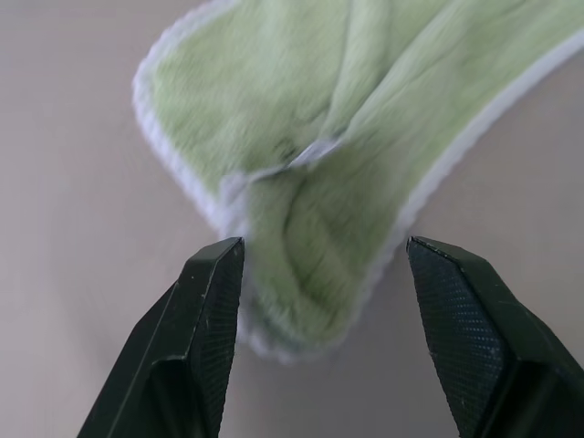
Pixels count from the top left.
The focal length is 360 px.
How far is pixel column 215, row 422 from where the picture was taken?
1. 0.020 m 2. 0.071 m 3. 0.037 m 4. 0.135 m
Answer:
2. 0.071 m
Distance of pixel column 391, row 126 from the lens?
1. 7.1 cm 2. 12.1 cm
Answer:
2. 12.1 cm
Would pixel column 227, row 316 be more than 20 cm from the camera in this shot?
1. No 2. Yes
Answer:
1. No
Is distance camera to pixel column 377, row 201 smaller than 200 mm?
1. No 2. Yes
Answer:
2. Yes
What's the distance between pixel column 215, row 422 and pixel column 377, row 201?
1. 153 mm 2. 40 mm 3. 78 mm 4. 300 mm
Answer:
3. 78 mm
